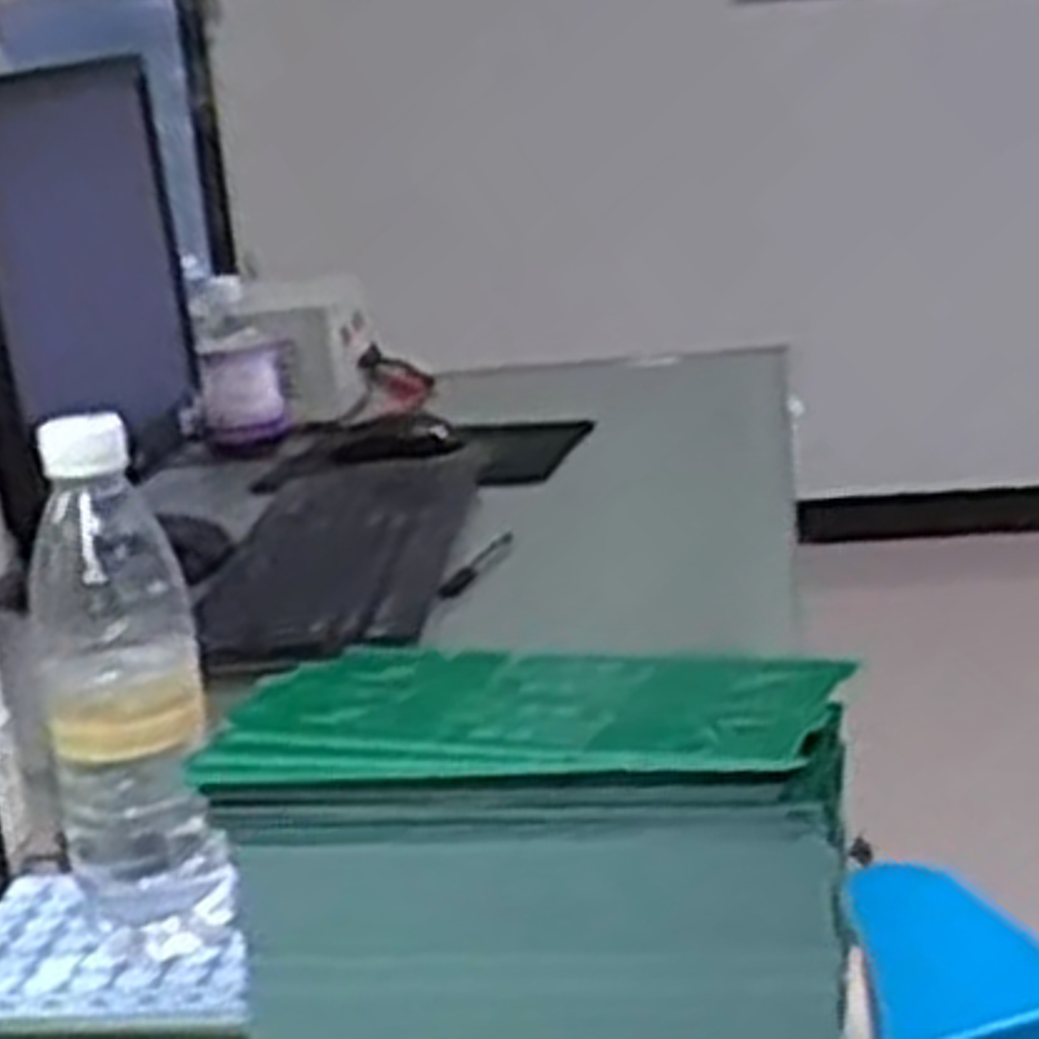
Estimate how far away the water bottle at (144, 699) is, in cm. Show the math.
Edges: (78, 413), (157, 925)
Real span ≈ 21.0 cm
Apparent span = √((157 - 78)² + (925 - 413)²) = 518 px
Focal length ≈ 1980 px
Distance from the camera = focal length · real span / apparent span = 1980 · 21.0 / 518 = 80.3 cm
